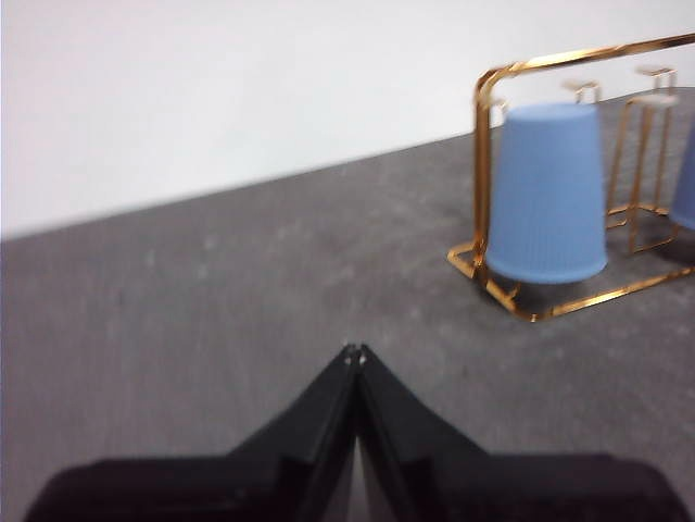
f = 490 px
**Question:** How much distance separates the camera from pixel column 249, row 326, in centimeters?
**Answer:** Maybe 39.9 centimeters.

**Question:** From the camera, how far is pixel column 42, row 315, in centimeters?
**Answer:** It's roughly 45.1 centimeters from the lens.

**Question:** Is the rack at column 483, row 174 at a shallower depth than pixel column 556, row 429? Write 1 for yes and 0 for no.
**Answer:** 0

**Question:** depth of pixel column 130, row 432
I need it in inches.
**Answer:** Approximately 12.2 inches.

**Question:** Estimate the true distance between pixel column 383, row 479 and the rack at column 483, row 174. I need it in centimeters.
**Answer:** They're about 31.5 centimeters apart.

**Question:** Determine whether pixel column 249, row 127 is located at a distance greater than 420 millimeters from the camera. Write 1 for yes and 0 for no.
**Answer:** 1

